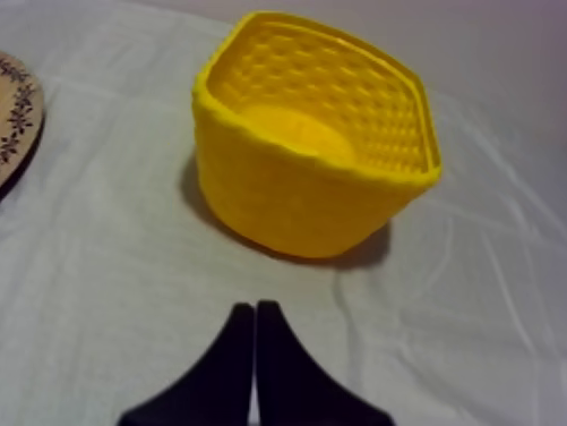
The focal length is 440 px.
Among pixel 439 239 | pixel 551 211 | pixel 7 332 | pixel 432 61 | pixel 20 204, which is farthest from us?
pixel 432 61

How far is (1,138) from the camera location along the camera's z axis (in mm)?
308

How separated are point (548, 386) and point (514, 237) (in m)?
0.183

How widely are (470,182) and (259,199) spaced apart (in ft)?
1.031

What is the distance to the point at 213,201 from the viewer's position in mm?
316

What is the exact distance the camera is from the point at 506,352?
1.103 ft

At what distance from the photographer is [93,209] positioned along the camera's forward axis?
307mm

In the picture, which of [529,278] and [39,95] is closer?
[39,95]

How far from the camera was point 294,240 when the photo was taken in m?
0.314

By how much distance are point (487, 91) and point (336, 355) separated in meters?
0.534

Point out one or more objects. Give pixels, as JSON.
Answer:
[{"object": "basket", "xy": [309, 142]}]

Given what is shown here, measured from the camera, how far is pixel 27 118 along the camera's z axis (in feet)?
1.075

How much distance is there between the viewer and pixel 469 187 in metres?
0.483

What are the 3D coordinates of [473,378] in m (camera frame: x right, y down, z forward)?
(0.151, 0.131, 0.308)

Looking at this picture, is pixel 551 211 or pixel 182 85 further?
pixel 551 211

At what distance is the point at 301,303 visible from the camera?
0.310 metres

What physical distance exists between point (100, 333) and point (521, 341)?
350mm

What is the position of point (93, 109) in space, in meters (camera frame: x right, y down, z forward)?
(-0.179, -0.098, 0.379)
